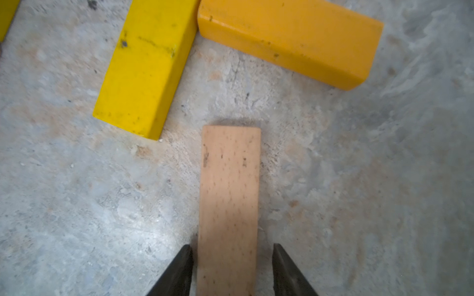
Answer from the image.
To line the gripper up with the yellow block at (160, 26), it should move 1.4 inches left and 4.1 inches up.
The straight-line distance between the gripper tips and the plain tan wooden bar is 2.3 inches.
Only counting the approach direction, the yellow block at (160, 26) is forward of the fingertip plane by 1.5 inches.
